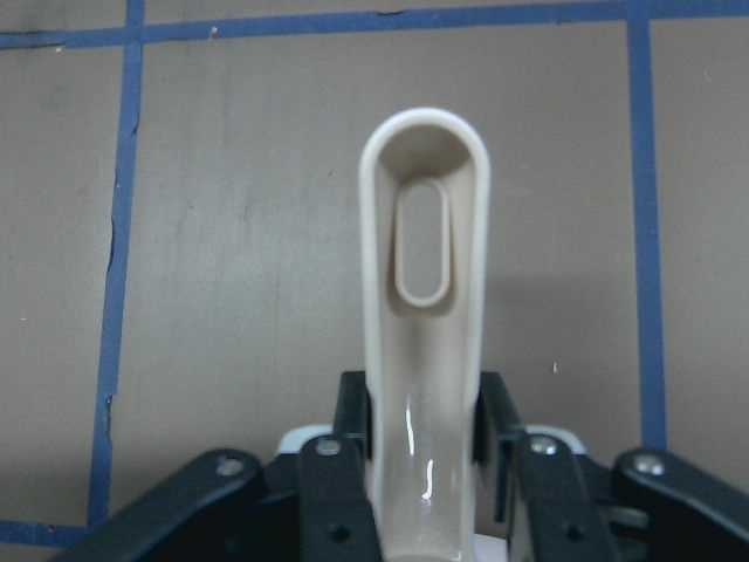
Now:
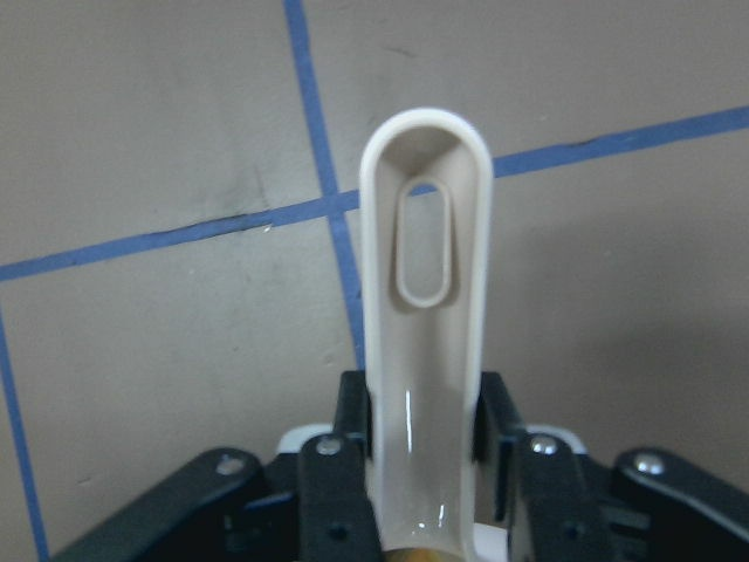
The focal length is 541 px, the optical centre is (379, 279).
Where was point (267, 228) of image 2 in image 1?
[59, 49]
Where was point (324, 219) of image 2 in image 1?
[121, 48]
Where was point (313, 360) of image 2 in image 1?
[67, 194]
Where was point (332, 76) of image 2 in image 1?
out of view
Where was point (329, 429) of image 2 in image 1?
on the gripper
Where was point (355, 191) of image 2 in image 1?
[158, 25]
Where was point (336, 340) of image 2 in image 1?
[98, 176]
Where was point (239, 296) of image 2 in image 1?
[9, 116]
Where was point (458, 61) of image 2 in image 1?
out of view
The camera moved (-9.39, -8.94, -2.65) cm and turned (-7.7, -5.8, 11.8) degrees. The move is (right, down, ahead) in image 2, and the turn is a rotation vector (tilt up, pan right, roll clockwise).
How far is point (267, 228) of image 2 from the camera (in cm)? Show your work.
Same point in image 1: (59, 49)
Lens distortion: small
Corrected for the turn = (59, 49) rotated by (7.7, 5.8, -11.8) degrees = (66, 42)
Disparity in x = 66 - 267 = -201 px
Pixels from centre = 66 - 379 = -313 px
Depth = (focal length × move right - pixels from centre × move ahead) / disparity = (541 × (-9.39) - (-313) × (-2.65)) / (-201) = (-5079.99 - 829.45) / (-201) = -5909.44 / (-201) = 29.4 cm
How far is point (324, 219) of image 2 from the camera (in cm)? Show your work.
Same point in image 1: (121, 48)
Lens distortion: small
Corrected for the turn = (121, 48) rotated by (7.7, 5.8, -11.8) degrees = (123, 25)
Disparity in x = 123 - 324 = -201 px
Pixels from centre = 123 - 379 = -256 px
Depth = (focal length × move right - pixels from centre × move ahead) / disparity = (541 × (-9.39) - (-256) × (-2.65)) / (-201) = (-5079.99 - 678.4) / (-201) = -5758.39 / (-201) = 28.6 cm
